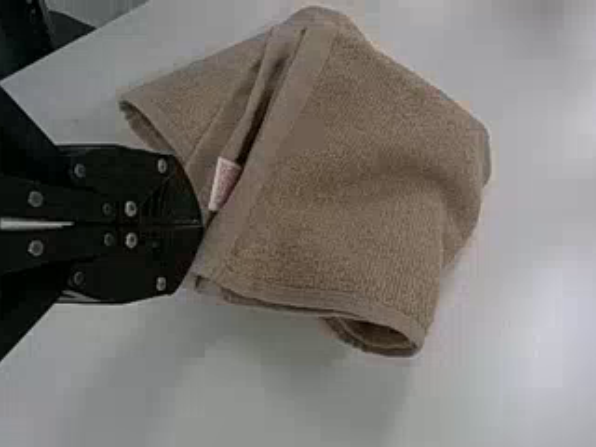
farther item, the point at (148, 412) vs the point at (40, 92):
point at (40, 92)
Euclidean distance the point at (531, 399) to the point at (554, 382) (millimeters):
25
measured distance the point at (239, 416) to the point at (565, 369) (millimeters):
228
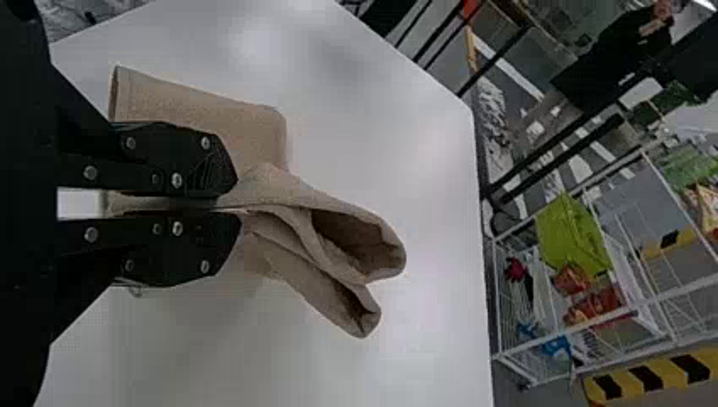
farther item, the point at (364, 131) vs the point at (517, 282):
point at (517, 282)
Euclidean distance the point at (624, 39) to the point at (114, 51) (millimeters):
3255
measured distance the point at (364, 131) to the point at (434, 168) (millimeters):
149
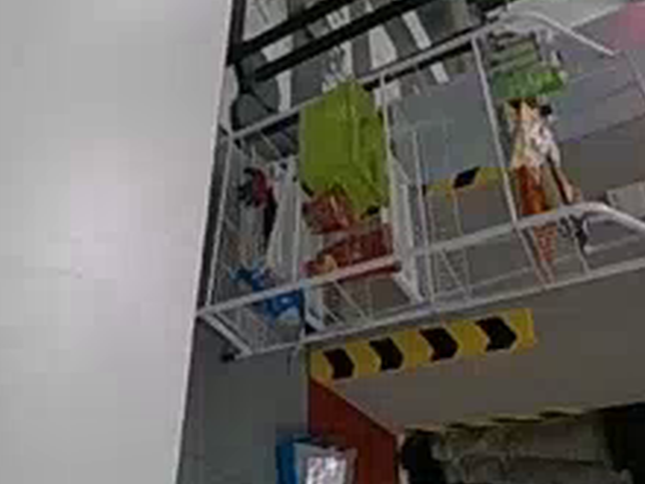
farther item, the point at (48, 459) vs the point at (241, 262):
point at (241, 262)
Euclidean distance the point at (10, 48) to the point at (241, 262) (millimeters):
1657
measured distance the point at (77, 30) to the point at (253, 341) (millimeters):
1629
